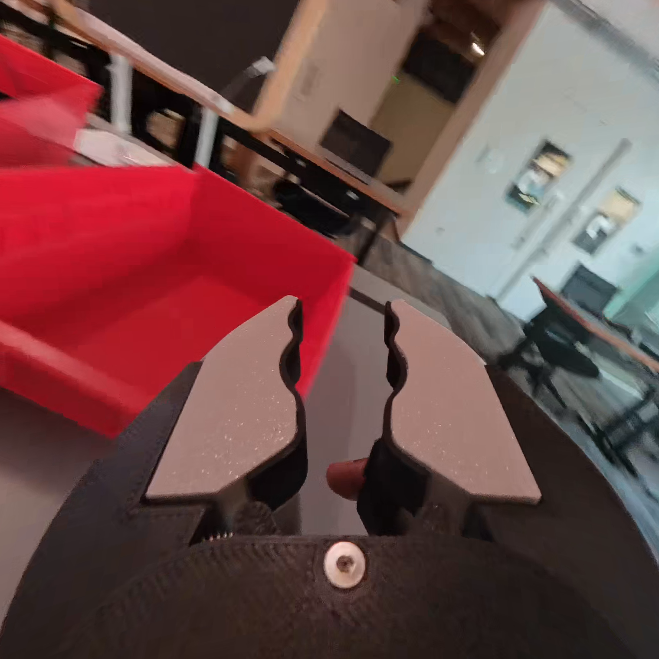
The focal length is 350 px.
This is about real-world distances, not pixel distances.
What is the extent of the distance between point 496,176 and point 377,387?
4815mm

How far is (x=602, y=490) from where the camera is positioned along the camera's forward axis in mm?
63

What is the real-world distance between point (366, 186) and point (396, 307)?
172.6cm

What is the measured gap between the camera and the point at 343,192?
5.738 ft

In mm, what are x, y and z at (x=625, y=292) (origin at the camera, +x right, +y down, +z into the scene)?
(4192, -530, 4716)

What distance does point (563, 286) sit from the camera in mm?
2621

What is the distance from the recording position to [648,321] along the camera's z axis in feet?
14.163

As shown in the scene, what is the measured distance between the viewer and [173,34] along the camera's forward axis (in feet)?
1.589

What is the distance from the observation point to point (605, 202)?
4210mm

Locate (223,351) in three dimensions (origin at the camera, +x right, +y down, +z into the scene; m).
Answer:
(-0.029, 0.006, 0.099)

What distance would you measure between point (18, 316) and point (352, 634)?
31.3 centimetres

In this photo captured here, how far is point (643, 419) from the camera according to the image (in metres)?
2.638

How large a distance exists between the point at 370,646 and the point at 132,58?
0.680 meters

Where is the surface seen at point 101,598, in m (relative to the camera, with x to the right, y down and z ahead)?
(-0.032, 0.038, 0.052)

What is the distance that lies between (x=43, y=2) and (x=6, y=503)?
7.503 ft

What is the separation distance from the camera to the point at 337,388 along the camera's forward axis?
14.92 inches

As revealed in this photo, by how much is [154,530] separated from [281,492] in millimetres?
24

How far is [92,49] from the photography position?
5.230 ft
